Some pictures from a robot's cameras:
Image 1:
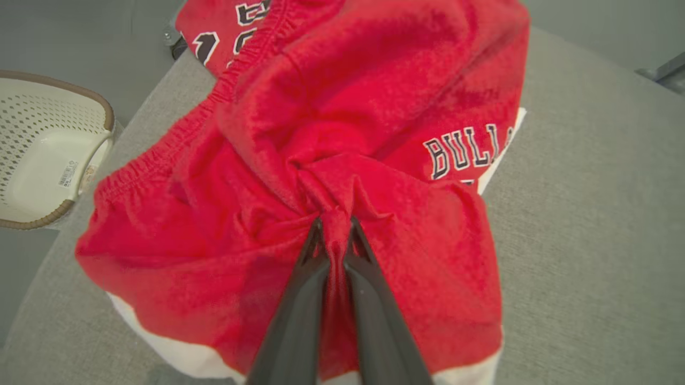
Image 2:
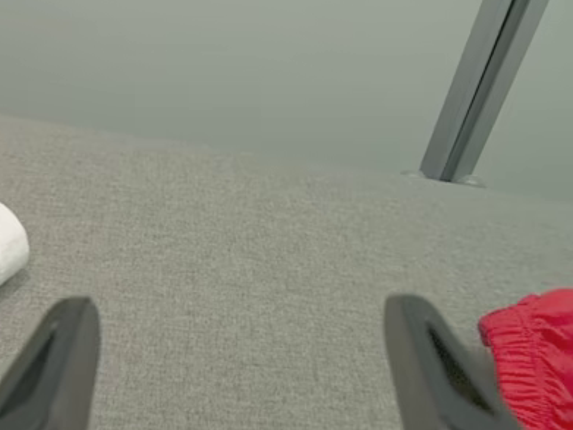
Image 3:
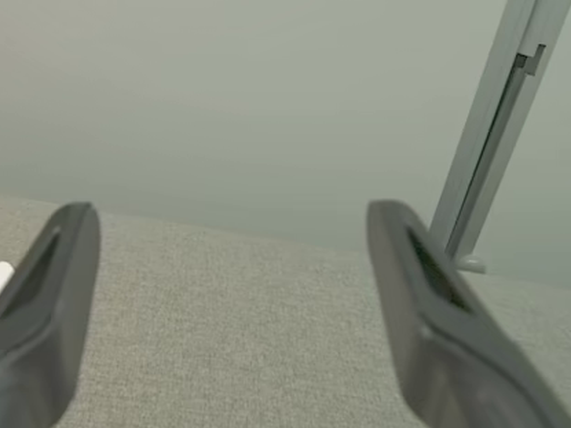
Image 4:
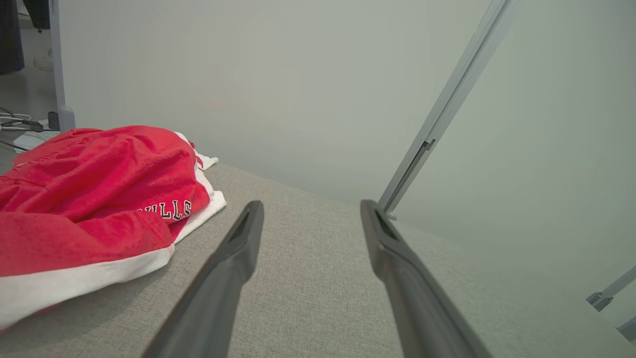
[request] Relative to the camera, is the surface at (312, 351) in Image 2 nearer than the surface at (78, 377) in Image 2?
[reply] no
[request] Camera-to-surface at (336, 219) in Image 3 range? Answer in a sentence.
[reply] Its depth is about 77.7 cm.
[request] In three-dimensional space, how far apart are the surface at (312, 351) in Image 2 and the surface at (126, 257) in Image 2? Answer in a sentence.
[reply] It comes to 9.3 cm.
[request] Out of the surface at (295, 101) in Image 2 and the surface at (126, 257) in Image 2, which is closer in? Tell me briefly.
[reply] The surface at (126, 257) in Image 2.
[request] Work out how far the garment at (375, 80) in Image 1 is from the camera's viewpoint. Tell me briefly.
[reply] Estimated at 12.9 cm.
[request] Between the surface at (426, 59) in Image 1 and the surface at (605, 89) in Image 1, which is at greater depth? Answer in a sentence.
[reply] The surface at (605, 89) in Image 1, it's more distant.
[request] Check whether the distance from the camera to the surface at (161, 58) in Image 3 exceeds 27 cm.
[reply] yes
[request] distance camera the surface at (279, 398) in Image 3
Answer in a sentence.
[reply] The camera is 31.8 cm from the surface at (279, 398) in Image 3.
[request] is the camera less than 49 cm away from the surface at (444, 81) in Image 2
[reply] no
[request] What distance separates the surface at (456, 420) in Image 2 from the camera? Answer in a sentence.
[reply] That's 7.9 cm.
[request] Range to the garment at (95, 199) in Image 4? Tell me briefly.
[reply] Estimated at 20.3 cm.
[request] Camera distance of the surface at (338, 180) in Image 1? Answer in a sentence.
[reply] It's roughly 10.8 cm from the lens.
